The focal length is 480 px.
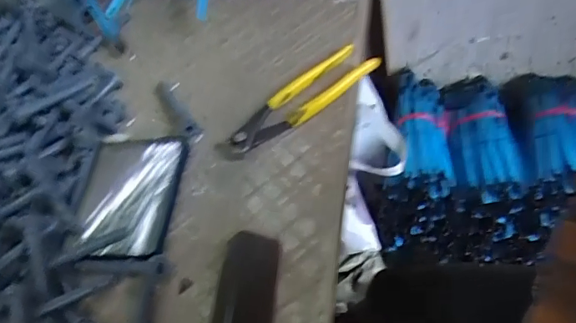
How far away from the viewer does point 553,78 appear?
0.91 meters

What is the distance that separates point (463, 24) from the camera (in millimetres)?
848

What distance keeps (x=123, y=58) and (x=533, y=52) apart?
0.71 meters

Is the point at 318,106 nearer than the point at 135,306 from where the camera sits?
No

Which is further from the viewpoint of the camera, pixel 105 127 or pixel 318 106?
pixel 105 127

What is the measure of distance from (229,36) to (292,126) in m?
0.17

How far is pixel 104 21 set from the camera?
0.63m

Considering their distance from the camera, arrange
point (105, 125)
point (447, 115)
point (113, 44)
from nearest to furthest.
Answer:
point (105, 125)
point (113, 44)
point (447, 115)

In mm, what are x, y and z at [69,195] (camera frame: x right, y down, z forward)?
(-212, 33, 464)

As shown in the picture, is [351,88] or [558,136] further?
[558,136]

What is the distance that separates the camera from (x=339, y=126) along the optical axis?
44.8 cm

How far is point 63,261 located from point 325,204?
0.762 feet

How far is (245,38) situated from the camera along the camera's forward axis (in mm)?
548

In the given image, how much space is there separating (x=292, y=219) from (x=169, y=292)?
116mm

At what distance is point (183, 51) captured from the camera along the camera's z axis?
54.9 cm

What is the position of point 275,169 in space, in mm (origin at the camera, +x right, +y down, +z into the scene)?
(-11, 7, 441)

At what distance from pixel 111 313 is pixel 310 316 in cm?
16.4

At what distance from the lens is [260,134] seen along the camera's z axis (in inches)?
17.94

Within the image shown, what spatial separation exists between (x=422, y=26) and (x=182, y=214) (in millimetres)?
579

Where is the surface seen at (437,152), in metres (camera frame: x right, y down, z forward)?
(0.258, -0.016, 0.824)

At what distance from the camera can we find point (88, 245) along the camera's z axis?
423 mm

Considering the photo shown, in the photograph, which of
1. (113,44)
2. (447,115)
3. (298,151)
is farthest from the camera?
(447,115)

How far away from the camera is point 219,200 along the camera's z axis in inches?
17.10
